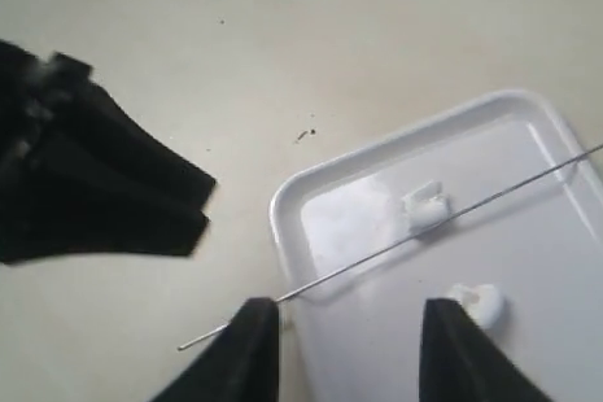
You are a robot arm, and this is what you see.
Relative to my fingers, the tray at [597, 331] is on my right.
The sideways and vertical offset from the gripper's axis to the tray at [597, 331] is 0.133m to the right and 0.128m down.
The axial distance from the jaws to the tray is 0.190m.
